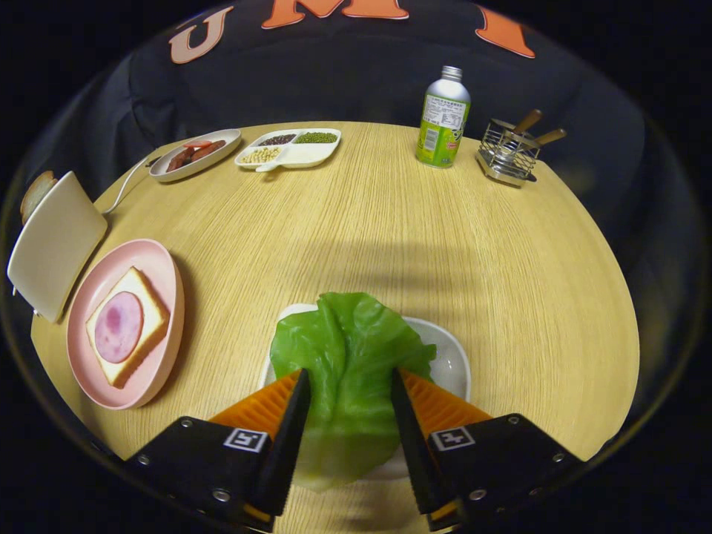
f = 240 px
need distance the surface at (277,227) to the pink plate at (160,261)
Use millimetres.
Roughly 135 millimetres
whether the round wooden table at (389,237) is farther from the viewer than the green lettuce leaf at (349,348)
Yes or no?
Yes
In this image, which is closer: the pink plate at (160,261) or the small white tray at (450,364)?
The small white tray
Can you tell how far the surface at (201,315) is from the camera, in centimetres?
Roughly 18.1 centimetres
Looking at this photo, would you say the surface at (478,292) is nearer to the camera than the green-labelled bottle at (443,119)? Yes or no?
Yes
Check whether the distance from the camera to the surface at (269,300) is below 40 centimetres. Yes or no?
Yes
